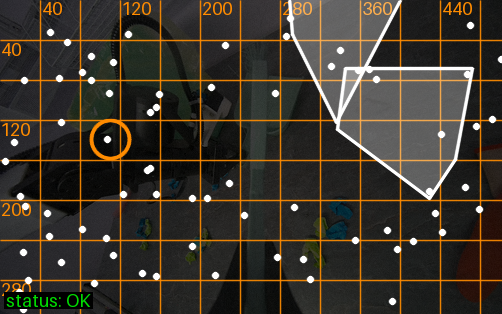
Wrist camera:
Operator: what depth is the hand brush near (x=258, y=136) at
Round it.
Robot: ~10 cm
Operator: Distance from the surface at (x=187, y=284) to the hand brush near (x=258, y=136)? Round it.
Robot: ~43 cm
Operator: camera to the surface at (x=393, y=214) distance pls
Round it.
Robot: ~24 cm
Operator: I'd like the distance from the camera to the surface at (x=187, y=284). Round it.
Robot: ~39 cm
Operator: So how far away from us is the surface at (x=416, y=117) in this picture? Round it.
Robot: ~26 cm
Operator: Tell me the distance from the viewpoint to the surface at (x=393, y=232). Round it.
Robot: ~24 cm
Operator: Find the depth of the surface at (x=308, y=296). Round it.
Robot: ~26 cm
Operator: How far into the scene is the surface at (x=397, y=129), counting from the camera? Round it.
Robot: ~27 cm
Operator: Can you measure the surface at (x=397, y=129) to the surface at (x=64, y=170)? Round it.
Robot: ~43 cm
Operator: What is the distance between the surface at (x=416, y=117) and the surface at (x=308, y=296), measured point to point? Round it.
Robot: ~30 cm
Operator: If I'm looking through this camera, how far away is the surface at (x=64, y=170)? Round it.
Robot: ~18 cm
